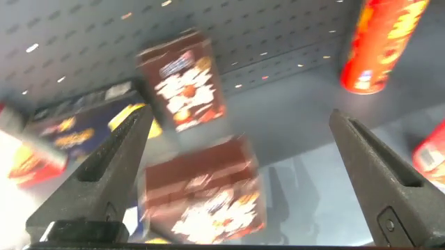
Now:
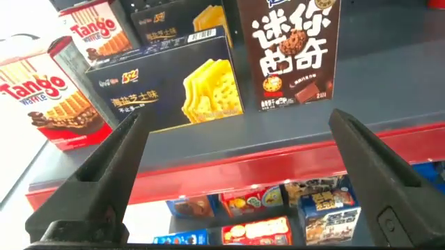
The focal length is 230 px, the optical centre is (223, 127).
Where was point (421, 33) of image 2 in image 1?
hidden
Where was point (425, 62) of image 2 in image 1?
[342, 172]
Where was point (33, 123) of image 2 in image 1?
out of view
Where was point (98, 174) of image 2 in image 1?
on the gripper
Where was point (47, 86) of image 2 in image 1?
out of view
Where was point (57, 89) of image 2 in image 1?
out of view
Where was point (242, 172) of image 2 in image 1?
out of view
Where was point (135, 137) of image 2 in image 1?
on the gripper
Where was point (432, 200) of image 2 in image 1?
on the gripper
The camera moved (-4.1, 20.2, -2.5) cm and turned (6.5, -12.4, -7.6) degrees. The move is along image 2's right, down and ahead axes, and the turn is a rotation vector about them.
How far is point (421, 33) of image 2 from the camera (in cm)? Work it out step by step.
In image 1: hidden, so can't triangulate
Depth by eye ≈ 33.0 cm
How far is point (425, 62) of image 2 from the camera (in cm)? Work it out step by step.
In image 1: (342, 172)
Lens distortion: small
Without the rotation = (342, 172) rotated by (-6.5, 12.4, 7.6) degrees = (410, 232)
Disparity in y = 232 − 62 = 170 px
Pixels from centre = 232 − 127 = 105 px
Depth = (focal length × move down − pixels from centre × move ahead) / disparity = (230 × 20.2 − 105 × (-2.5)) / 170 = (4646 − (-262.5)) / 170 = 4908.5 / 170 = 28.9 cm
